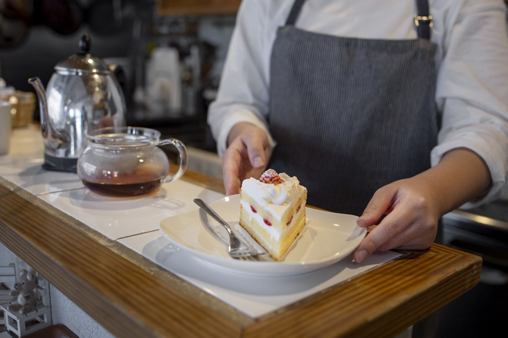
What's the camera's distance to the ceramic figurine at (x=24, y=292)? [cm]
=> 94.7 cm
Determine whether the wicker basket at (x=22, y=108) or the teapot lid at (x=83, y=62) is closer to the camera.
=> The teapot lid
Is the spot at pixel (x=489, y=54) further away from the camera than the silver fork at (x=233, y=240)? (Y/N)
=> Y
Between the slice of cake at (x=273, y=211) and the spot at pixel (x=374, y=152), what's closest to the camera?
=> The slice of cake at (x=273, y=211)
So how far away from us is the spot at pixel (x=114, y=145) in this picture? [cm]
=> 102.0 cm
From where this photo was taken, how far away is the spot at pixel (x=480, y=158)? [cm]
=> 102.4 cm
